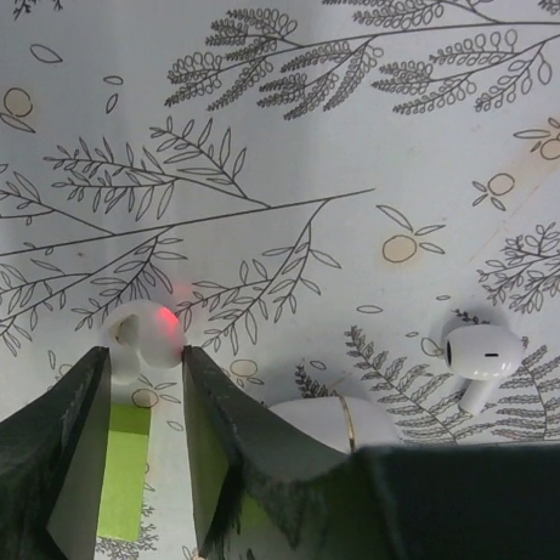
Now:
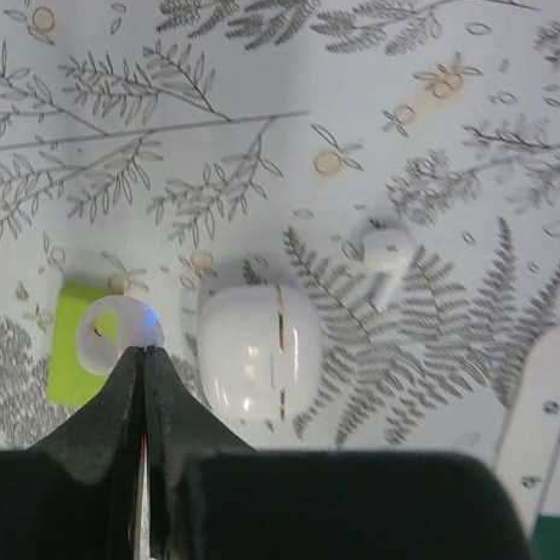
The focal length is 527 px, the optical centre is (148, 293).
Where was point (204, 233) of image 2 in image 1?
[245, 339]
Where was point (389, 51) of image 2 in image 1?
[480, 106]
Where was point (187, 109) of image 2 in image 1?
[213, 198]
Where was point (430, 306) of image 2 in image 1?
[535, 404]
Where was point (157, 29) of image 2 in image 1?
[166, 103]
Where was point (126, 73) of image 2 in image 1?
[131, 160]
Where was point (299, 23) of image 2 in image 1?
[356, 81]
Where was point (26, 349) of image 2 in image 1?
hidden
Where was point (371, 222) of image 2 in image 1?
[457, 314]
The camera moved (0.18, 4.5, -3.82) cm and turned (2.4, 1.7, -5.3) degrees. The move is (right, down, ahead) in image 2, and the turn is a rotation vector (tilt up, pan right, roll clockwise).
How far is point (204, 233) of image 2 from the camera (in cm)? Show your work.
Match in image 1: (245, 339)
Lens distortion: small
Without the rotation = (245, 339) rotated by (-2.4, -1.7, 5.3) degrees = (224, 369)
Shift in y = 369 - 233 = 136 px
Pixels from centre = 369 - 293 = 76 px
Depth = (focal length * move down - pixels from centre * move ahead) / shift = (527 * 4.5 - 76 * (-3.82)) / 136 = (2371.5 - (-290.32)) / 136 = 2661.82 / 136 = 19.6 cm
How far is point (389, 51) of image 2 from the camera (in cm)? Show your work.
Match in image 1: (480, 106)
Lens distortion: small
Without the rotation = (480, 106) rotated by (-2.4, -1.7, 5.3) degrees = (469, 163)
Shift in y = 163 - 51 = 112 px
Pixels from centre = 163 - 293 = -130 px
Depth = (focal length * move down - pixels from centre * move ahead) / shift = (527 * 4.5 - (-130) * (-3.82)) / 112 = (2371.5 - 496.6) / 112 = 1874.9 / 112 = 16.7 cm
